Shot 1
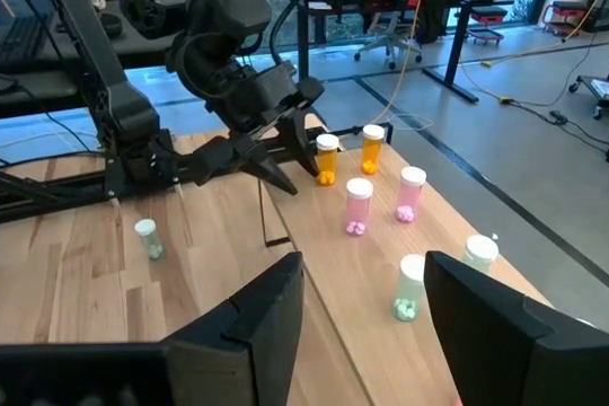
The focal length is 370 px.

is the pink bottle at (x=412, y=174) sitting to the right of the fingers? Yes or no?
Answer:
Yes
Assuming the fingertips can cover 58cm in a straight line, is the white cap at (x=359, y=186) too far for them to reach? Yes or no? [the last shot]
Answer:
No
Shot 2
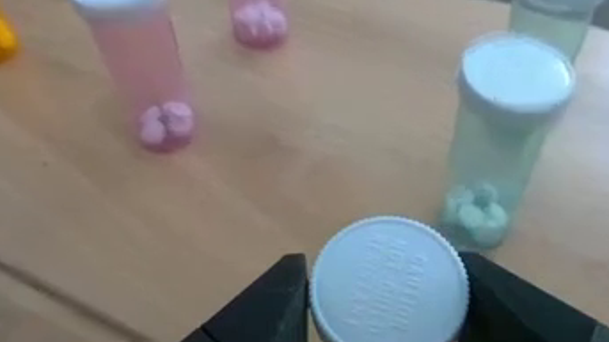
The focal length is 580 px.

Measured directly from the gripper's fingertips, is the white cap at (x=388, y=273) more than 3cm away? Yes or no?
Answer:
No
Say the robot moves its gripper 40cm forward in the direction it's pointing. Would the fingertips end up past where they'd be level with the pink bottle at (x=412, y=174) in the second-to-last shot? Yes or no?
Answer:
Yes
